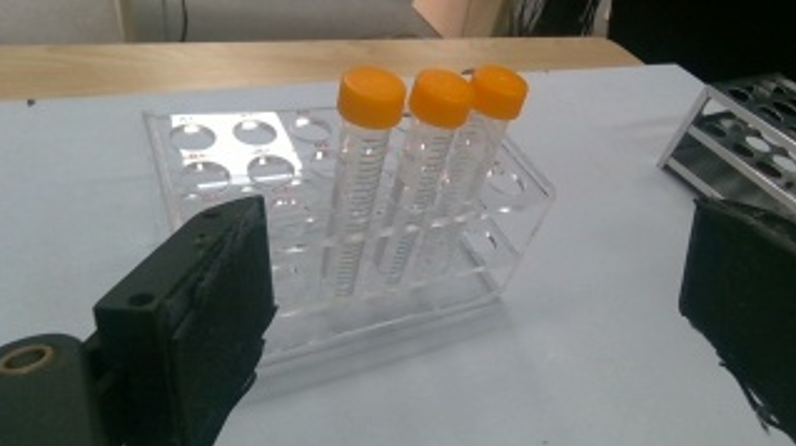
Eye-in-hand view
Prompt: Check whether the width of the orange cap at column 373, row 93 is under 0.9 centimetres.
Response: No

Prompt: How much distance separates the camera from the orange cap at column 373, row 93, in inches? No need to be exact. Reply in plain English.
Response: In this image, the depth of the orange cap at column 373, row 93 is roughly 6 inches.

